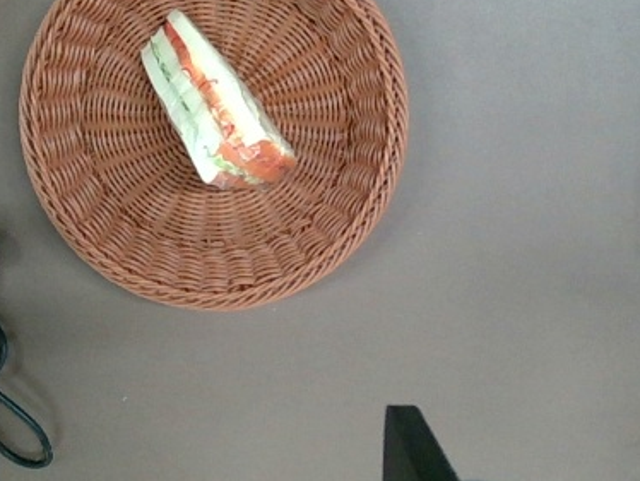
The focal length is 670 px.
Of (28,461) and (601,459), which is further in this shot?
(601,459)

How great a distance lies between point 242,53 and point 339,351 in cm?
27.1

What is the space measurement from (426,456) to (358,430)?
50.8 cm

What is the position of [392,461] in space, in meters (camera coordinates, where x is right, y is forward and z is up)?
(0.014, 0.142, -0.045)

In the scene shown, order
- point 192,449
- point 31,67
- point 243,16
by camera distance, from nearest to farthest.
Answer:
point 31,67, point 243,16, point 192,449

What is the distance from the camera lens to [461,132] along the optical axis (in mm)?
565

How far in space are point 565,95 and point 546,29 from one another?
56 millimetres

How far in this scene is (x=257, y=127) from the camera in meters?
0.426

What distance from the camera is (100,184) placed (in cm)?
52.9

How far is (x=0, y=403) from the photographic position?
1.895 feet

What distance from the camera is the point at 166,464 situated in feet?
2.002

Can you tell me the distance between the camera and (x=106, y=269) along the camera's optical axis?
0.505m

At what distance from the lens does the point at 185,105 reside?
0.444 meters

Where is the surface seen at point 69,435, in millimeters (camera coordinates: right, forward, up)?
(-230, 595, -179)

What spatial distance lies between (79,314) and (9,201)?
0.115 m

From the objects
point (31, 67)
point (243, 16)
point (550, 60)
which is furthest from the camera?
point (550, 60)

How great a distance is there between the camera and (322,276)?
52.4cm

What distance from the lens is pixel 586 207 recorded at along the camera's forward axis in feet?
1.937

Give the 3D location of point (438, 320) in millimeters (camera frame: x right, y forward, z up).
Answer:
(102, 601, -69)

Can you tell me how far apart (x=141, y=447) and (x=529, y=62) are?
477 millimetres

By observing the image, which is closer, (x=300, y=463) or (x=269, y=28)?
(x=269, y=28)

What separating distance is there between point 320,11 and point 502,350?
0.333 meters

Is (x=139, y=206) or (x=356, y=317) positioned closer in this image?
(x=139, y=206)
